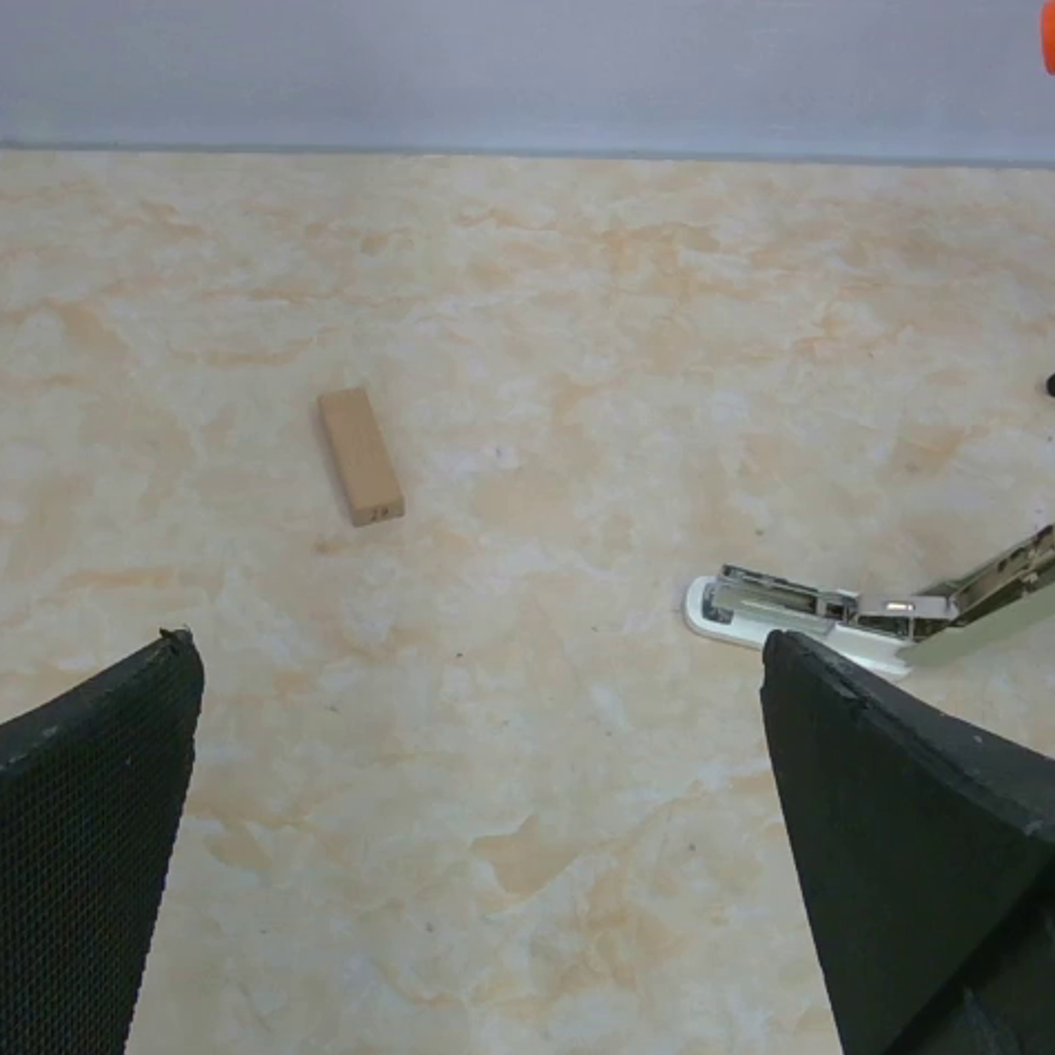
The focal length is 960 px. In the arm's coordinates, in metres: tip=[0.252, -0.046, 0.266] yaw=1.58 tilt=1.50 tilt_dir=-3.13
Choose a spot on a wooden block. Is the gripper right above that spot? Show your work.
Wooden block: pixel (360, 448)
Spot straight below the gripper: (447, 986)
Gap right in the image ≈ -0.051 m
Gap up in the image ≈ 0.241 m
Image right, in the arm's axes = (cos(yaw), sin(yaw)) = (cos(1.58), sin(1.58)) = (-0.009, 1.000)
Image up, in the arm's axes = (-sin(yaw), cos(yaw)) = (-1.000, -0.009)
Move = gap right · image right + gap up · image up = -0.051 · (-0.009, 1.000) + 0.241 · (-1.000, -0.009) = (-0.241, -0.053) m
Goal = tip + move = (0.252, -0.046) + (-0.241, -0.053) = (0.011, -0.099) m
Distance to move = √((-0.241)² + (-0.053)²) = 0.247 m
Lined up (within 0.02 m)? 0.247 ≥ 0.02, so no
